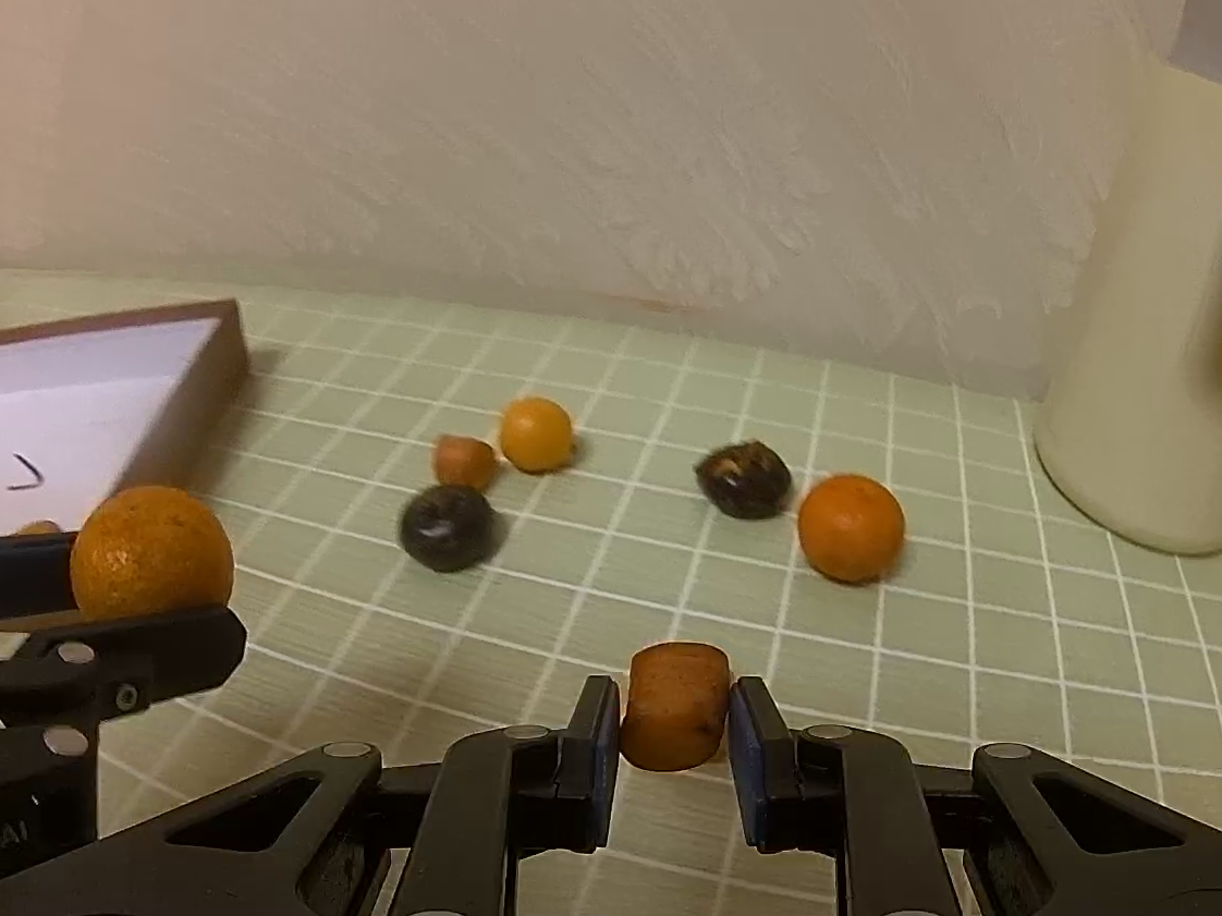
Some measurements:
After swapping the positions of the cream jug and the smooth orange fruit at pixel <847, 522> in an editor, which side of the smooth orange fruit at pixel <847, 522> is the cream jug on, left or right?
left
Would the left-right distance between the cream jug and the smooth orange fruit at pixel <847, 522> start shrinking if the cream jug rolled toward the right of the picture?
no
